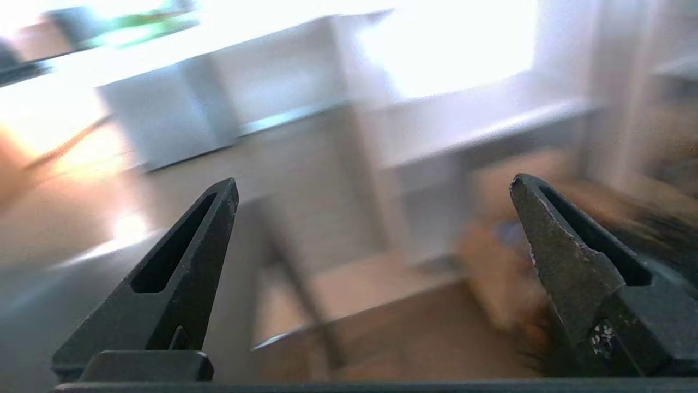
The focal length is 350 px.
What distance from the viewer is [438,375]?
832mm

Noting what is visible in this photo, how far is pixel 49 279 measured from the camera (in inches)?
20.47
